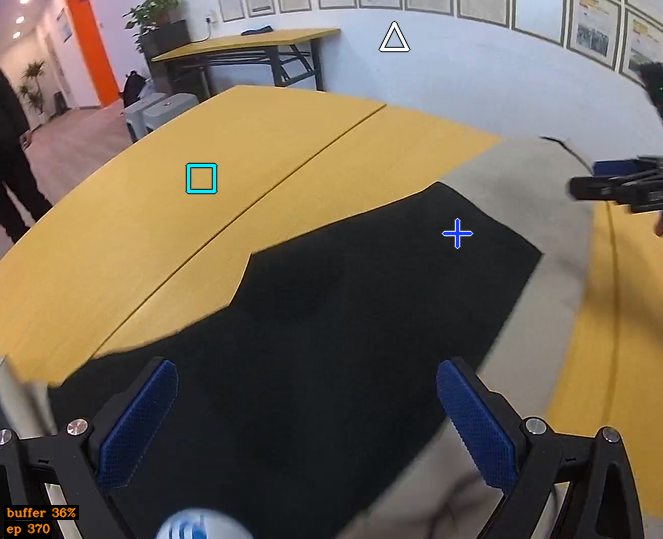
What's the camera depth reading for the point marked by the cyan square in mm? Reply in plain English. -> Measured from the camera, the point marked by the cyan square is 388 millimetres away.
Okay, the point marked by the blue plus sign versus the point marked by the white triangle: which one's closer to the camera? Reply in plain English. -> From the camera's viewpoint, the closer of the point marked by the blue plus sign and the point marked by the white triangle is the point marked by the blue plus sign.
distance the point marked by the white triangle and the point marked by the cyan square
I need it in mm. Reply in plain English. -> Between the point marked by the white triangle and the point marked by the cyan square, the distance is 1353 millimetres.
